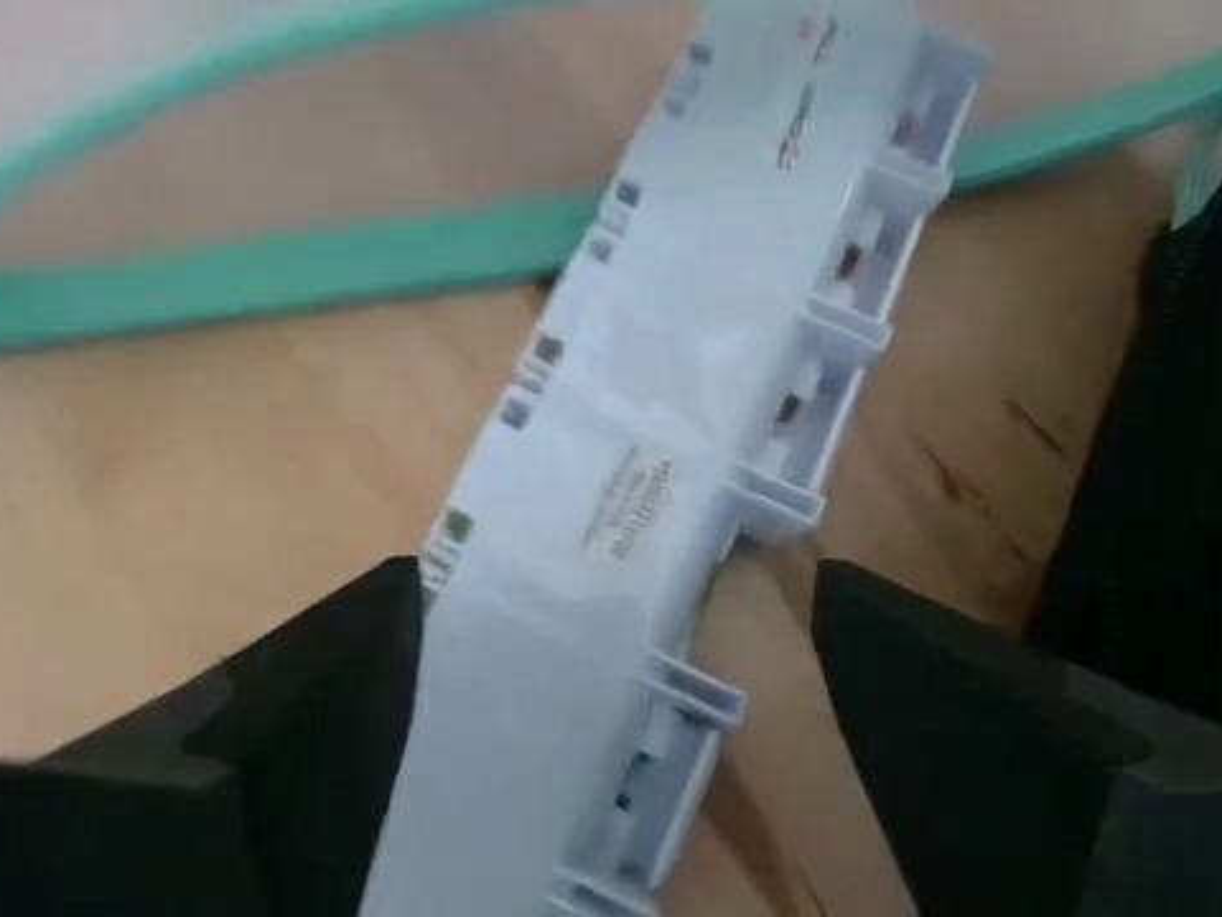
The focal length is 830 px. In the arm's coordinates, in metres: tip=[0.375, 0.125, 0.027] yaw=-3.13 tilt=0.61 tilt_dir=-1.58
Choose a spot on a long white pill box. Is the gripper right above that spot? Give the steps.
Long white pill box: at (681, 434)
Where the gripper would land: (620, 609)
Offset right in the image ≈ 0.010 m
Offset up in the image ≈ 0.026 m
Image right, in the arm's axes = (cos(yaw), sin(yaw)) = (cos(-3.13), sin(-3.13)) = (-1.000, -0.012)
Image up, in the arm's axes = (-sin(yaw), cos(yaw)) = (0.012, -1.000)
Move = offset right · image right + offset up · image up = 0.010 · (-1.000, -0.012) + 0.026 · (0.012, -1.000) = (-0.010, -0.026) m
New position = tip + move = (0.375, 0.125) + (-0.010, -0.026) = (0.365, 0.099) m
Length of the move = √((-0.010)² + (-0.026)²) = 0.028 m
Lined up (within 0.02 m)? 0.028 ≥ 0.02, so no
